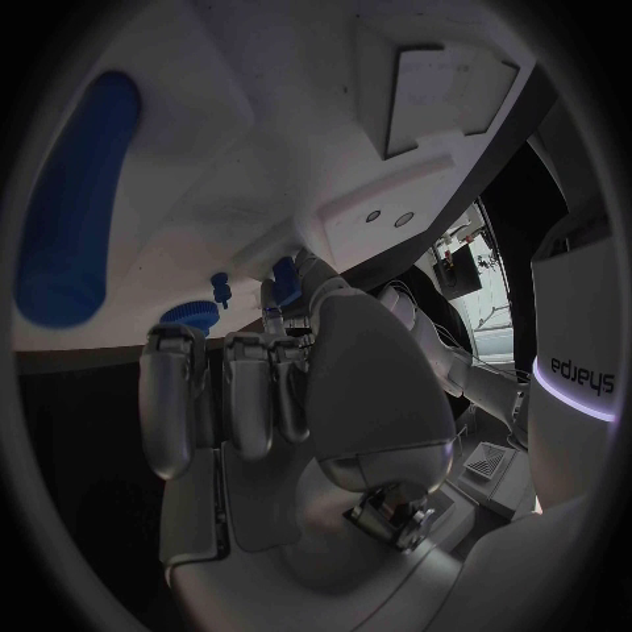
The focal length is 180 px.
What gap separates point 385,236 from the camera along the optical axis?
0.604ft

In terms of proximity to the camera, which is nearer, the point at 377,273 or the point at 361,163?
the point at 361,163

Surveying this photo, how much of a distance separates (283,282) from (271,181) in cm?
6.5

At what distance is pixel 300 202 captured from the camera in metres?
0.097

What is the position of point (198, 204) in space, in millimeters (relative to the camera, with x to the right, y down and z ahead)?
(-51, -40, 64)

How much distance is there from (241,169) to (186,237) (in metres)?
0.043

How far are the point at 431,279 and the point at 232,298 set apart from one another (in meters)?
1.623

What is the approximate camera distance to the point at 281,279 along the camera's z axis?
0.132m

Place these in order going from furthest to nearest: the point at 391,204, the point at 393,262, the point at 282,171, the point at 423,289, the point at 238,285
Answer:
1. the point at 423,289
2. the point at 393,262
3. the point at 238,285
4. the point at 391,204
5. the point at 282,171

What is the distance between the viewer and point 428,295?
1.267 meters

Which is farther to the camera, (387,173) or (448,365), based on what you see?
(448,365)

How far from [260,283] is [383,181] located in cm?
13.6

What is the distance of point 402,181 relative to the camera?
0.325 feet

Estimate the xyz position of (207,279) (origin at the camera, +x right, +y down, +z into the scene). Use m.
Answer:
(-0.081, -0.022, 0.122)

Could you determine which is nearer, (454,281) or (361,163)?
(361,163)

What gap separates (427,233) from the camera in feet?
0.896

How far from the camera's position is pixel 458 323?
1191 millimetres

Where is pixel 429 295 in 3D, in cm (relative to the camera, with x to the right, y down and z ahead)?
(97.8, -12.9, 126.7)

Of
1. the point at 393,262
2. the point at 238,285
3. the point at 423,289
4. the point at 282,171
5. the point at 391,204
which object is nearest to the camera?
the point at 282,171

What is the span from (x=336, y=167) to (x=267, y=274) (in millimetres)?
89

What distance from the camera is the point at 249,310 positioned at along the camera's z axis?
0.239 meters

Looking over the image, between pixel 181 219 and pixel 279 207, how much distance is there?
0.175 ft

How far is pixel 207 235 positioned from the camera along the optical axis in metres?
0.084
